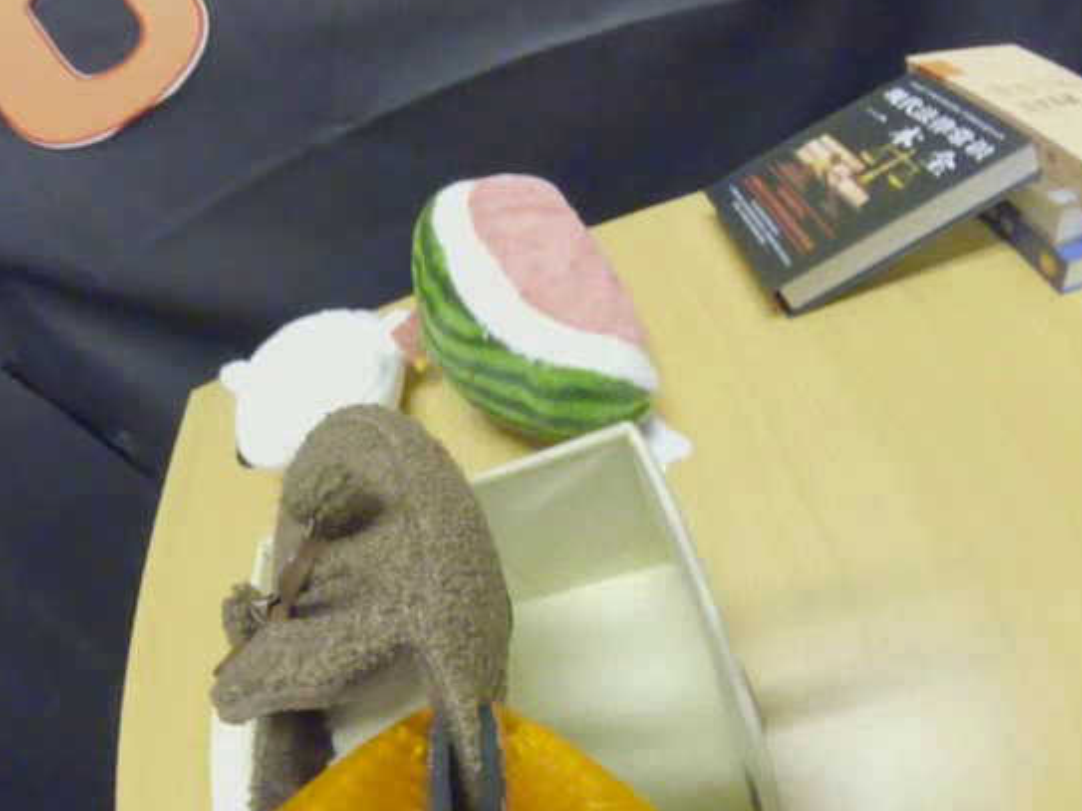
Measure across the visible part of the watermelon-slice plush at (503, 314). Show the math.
Real size ≈ 14.2 cm
Edges: (423, 340), (616, 278)
Size in pixels = sqrt((616 - 423)^2 + (340 - 278)^2) = 203 px
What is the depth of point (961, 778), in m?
0.209
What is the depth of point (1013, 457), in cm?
30.7
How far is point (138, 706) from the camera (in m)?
0.466
